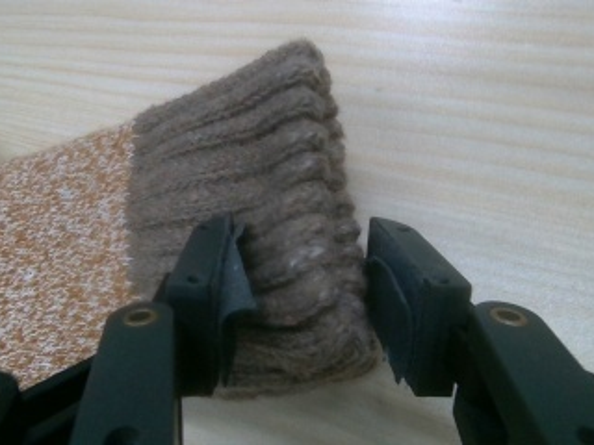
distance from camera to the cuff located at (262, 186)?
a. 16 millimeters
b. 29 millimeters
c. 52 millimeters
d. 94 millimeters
d
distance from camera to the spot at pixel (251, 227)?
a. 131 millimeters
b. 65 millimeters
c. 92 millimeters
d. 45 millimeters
c
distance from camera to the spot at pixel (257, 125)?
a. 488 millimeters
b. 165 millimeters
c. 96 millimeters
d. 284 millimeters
c
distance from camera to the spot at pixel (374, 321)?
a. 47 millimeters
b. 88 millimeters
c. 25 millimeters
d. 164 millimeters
b
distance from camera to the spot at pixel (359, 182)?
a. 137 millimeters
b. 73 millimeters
a
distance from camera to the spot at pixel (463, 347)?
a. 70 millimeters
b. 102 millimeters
a
